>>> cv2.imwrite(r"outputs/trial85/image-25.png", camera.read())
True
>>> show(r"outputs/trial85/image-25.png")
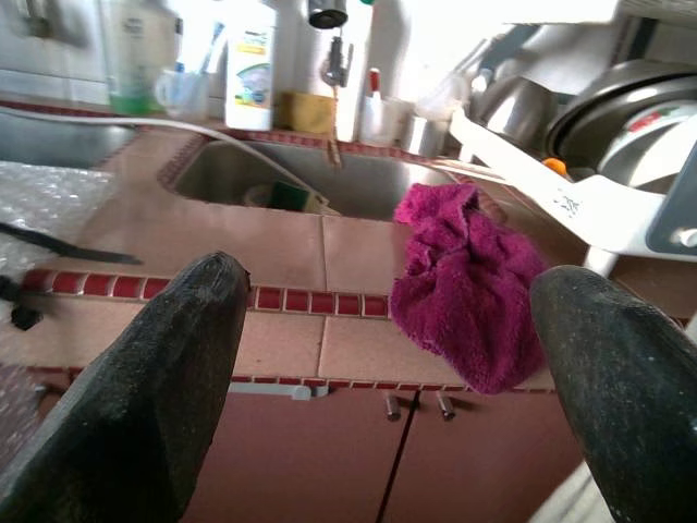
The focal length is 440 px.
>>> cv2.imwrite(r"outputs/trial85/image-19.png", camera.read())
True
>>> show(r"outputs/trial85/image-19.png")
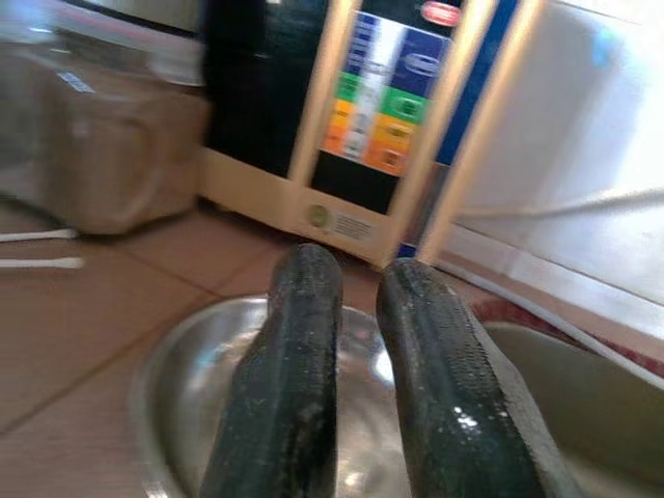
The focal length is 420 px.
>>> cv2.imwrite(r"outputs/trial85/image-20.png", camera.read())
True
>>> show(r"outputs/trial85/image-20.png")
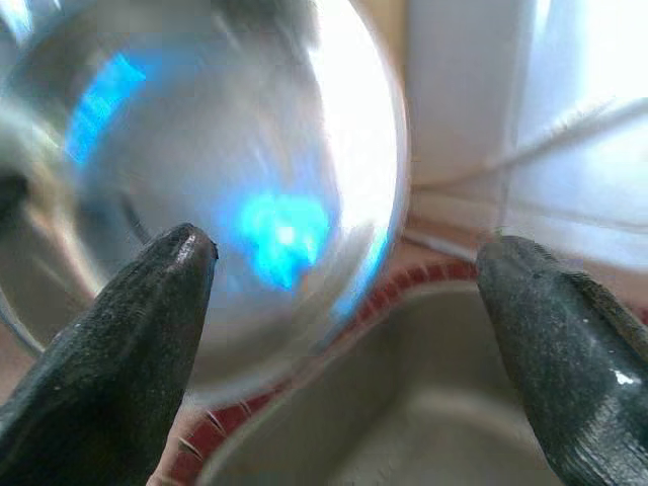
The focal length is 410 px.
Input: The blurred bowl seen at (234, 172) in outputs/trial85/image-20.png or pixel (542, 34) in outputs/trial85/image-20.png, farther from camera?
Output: pixel (542, 34) in outputs/trial85/image-20.png
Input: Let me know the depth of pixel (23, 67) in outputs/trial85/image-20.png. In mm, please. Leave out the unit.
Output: 159
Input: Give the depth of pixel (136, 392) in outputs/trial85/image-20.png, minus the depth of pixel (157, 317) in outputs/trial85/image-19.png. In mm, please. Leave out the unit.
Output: -185
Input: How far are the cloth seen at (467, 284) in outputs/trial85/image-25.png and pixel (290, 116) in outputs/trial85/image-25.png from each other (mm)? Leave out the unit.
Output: 557
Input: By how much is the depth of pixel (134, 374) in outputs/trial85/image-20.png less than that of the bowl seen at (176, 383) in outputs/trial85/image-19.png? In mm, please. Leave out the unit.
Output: 126
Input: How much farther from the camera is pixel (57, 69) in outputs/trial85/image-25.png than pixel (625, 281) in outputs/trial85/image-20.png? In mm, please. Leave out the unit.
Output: 379
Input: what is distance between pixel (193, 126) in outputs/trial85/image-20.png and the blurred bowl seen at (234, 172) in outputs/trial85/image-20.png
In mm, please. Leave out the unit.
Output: 26
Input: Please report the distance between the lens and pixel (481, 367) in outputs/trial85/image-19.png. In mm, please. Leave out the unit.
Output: 62
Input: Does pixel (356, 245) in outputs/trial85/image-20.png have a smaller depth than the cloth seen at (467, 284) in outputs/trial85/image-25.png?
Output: yes
